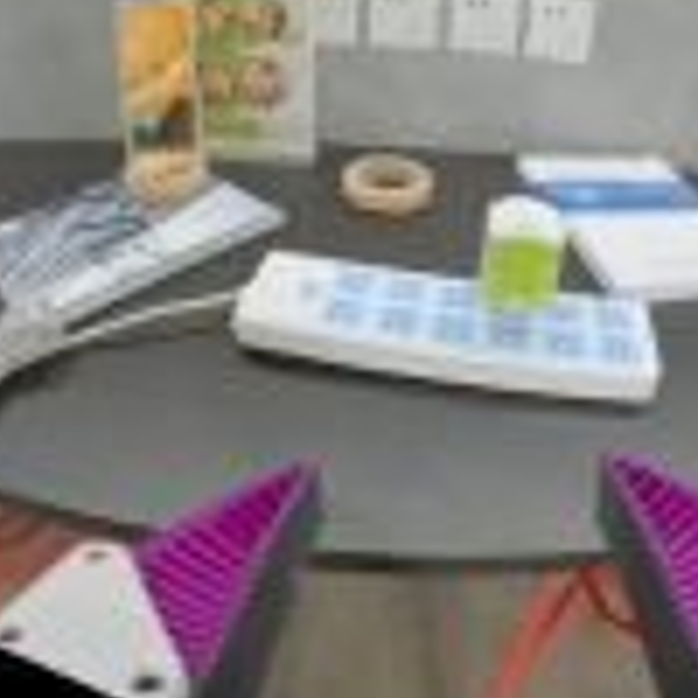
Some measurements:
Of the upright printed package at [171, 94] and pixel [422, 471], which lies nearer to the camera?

pixel [422, 471]

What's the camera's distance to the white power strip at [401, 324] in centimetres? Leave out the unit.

45.9

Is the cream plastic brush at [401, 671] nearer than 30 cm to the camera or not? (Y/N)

Not visible

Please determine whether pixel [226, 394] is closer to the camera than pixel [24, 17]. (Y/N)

Y

